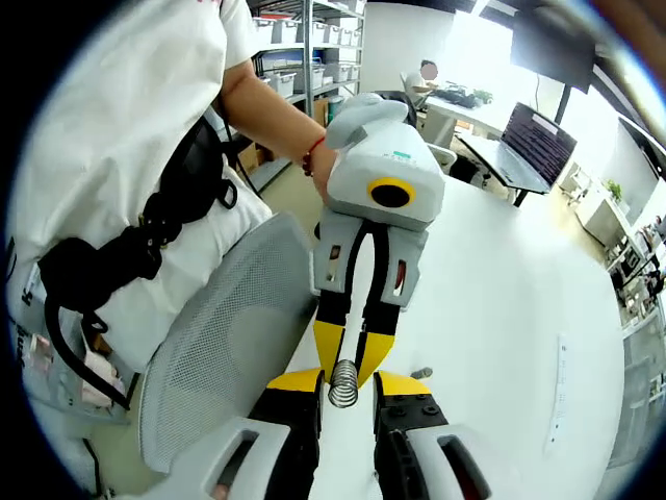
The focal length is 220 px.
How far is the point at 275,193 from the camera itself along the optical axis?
1617mm

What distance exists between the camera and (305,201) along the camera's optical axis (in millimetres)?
1569

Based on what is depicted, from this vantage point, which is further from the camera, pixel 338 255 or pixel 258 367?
pixel 258 367

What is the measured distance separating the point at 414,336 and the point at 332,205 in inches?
11.07

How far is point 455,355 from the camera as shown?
325mm

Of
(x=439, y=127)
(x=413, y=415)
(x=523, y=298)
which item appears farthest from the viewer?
(x=439, y=127)

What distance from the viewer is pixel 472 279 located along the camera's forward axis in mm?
410

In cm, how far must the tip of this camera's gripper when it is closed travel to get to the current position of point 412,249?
9.5

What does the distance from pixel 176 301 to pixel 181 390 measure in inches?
4.69

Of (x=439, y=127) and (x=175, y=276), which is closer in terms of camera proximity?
(x=175, y=276)

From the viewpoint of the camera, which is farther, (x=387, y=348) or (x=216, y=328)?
(x=216, y=328)

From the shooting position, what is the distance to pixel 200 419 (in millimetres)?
195

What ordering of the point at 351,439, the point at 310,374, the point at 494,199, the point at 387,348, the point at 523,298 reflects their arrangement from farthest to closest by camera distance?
1. the point at 494,199
2. the point at 523,298
3. the point at 351,439
4. the point at 387,348
5. the point at 310,374

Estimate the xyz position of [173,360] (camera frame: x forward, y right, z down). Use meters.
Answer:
(0.189, -0.204, 0.113)

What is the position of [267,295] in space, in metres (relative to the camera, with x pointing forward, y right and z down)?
(0.323, -0.115, 0.044)

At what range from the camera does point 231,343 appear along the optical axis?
0.901ft

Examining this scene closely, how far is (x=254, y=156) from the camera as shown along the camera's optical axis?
1.454 m

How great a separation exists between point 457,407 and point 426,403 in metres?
0.309

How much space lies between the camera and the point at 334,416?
27.3cm

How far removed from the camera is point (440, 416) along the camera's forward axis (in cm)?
6.3

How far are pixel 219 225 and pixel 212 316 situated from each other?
4.78 inches

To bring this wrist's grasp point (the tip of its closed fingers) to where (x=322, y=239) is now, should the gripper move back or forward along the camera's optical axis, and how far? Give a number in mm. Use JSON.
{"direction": "forward", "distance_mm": 33}

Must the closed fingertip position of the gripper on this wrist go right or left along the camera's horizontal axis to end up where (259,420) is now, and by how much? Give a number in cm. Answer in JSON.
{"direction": "left", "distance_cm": 3.3}

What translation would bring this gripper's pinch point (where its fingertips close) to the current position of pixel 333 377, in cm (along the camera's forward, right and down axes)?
(0.8, -1.0, 1.2)

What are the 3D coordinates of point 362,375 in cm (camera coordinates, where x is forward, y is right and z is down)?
(14.4, 1.4, 7.7)

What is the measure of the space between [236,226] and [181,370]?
0.198 metres

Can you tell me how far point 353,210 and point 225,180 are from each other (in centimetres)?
16.8
